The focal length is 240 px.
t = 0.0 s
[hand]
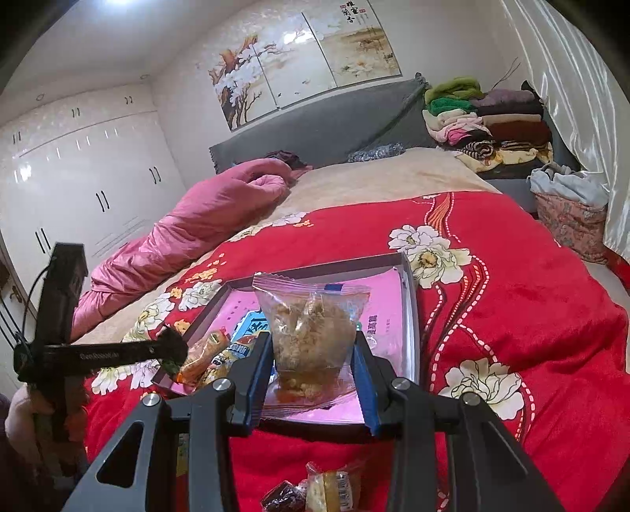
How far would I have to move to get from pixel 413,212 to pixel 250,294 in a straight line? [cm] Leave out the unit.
38
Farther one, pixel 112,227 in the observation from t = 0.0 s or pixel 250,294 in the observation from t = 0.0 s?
pixel 112,227 in the observation from t = 0.0 s
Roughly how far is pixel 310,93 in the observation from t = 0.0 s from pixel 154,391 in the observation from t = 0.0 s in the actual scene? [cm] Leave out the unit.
241
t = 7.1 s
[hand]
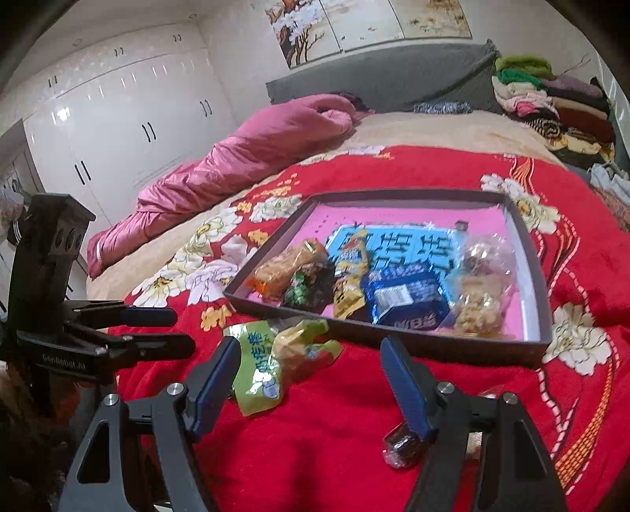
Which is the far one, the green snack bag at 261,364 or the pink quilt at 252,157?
pink quilt
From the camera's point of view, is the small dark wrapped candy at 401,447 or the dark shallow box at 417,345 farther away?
dark shallow box
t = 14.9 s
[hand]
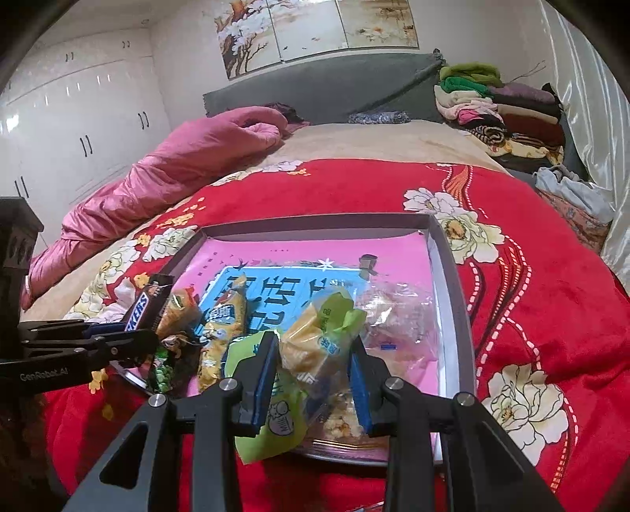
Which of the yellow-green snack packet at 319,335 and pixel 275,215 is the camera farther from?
pixel 275,215
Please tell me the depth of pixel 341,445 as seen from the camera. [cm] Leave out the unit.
10
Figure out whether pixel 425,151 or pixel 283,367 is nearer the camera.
pixel 283,367
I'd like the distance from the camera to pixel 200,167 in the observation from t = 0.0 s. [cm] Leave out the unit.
245
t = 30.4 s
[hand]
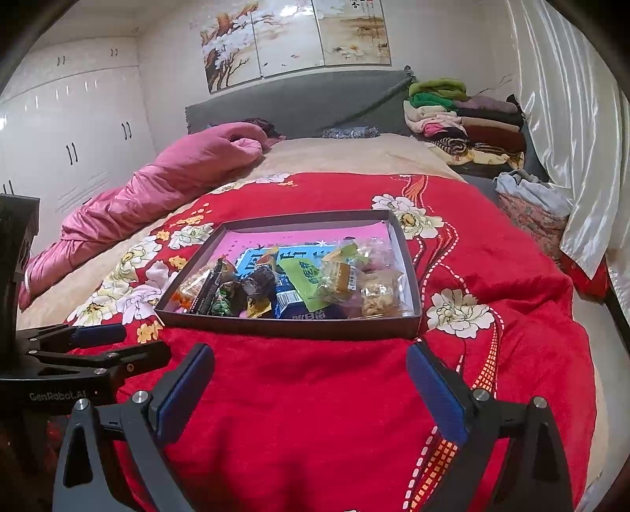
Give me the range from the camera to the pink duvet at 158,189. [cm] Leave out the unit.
67
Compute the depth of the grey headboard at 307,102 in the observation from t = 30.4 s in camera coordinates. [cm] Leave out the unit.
169
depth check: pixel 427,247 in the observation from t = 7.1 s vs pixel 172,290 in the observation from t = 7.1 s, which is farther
pixel 172,290 in the observation from t = 7.1 s
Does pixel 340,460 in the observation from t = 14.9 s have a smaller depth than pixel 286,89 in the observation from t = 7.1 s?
yes
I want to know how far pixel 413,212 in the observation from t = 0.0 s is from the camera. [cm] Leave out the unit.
48
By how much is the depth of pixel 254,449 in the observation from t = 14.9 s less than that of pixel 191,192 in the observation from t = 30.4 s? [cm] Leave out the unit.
68
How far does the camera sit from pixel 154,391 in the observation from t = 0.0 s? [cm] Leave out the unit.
24
